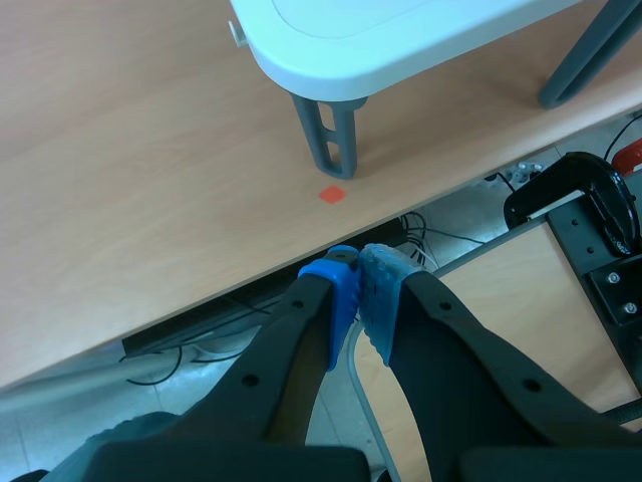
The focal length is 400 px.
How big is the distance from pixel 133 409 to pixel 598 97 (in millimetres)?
1503

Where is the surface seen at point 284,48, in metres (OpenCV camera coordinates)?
(-0.023, -0.115, 0.225)

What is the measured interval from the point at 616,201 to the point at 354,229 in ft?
0.83

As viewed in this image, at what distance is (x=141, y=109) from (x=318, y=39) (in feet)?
1.17

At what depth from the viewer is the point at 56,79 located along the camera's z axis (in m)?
0.51

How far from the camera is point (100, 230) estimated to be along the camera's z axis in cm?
47.7

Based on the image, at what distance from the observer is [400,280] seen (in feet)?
0.35

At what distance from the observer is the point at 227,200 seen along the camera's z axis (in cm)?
46.3

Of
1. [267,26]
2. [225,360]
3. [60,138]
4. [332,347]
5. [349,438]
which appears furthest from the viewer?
[225,360]

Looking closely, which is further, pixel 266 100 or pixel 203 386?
pixel 203 386

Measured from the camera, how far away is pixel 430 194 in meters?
0.43

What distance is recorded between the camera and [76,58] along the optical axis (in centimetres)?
51.4

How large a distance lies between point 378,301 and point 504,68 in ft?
1.42

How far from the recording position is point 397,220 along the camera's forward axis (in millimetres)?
612

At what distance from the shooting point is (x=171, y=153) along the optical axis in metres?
0.48

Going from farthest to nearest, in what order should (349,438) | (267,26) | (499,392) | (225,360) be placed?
1. (225,360)
2. (349,438)
3. (267,26)
4. (499,392)

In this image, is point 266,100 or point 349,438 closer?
point 266,100

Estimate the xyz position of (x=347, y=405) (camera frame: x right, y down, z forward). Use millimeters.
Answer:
(71, 486, 1225)

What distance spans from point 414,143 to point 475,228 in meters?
0.72

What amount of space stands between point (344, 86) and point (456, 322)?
0.18m

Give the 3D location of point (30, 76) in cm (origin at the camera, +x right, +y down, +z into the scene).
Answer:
(-38.8, -22.7, 51.5)

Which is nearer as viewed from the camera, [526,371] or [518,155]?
[526,371]

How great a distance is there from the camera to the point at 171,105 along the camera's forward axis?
0.49 m
